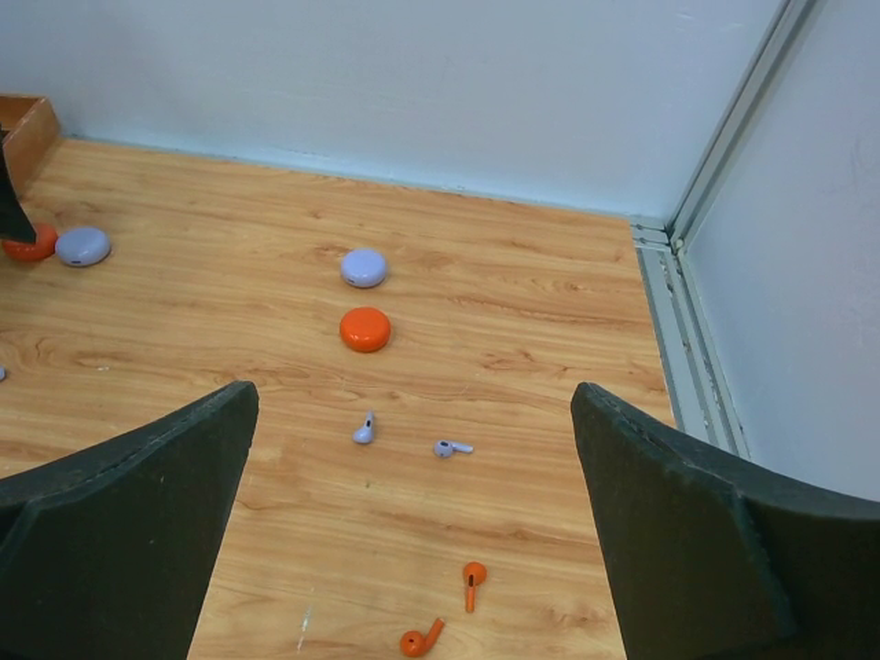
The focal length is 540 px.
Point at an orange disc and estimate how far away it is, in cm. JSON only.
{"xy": [365, 329], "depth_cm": 51.0}
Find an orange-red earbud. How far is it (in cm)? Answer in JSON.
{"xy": [414, 638], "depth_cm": 34.8}
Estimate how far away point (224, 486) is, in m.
0.13
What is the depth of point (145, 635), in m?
0.09
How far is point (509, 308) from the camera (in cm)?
57.7
